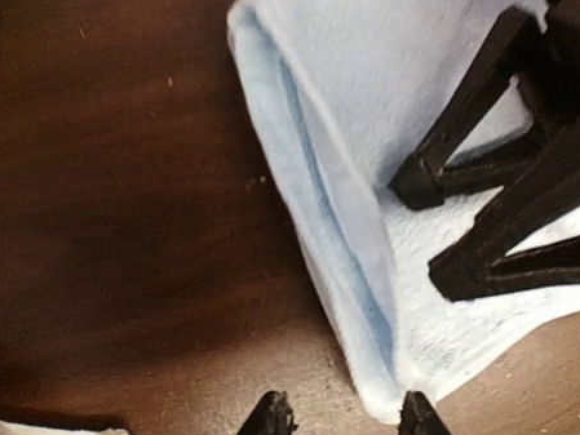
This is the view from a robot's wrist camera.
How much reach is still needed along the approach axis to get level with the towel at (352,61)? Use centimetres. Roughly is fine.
10
